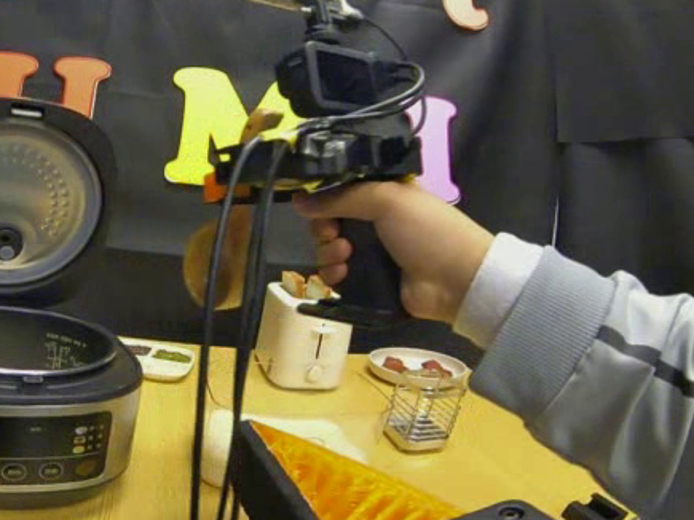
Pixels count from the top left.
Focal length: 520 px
Between the rice cooker at (15,397) and pixel (516,480), the greater distance from the camera belongs to pixel (516,480).
The depth at pixel (90,208) is 18.2 inches.
Of the divided tray at (163,362) and pixel (492,114), the one nearer the lens is the divided tray at (163,362).
In this photo, of pixel (13,289) and pixel (189,7), the one closer to the camera is pixel (13,289).
Between pixel (0,378) and pixel (117,86), the one lying at greater depth is pixel (117,86).
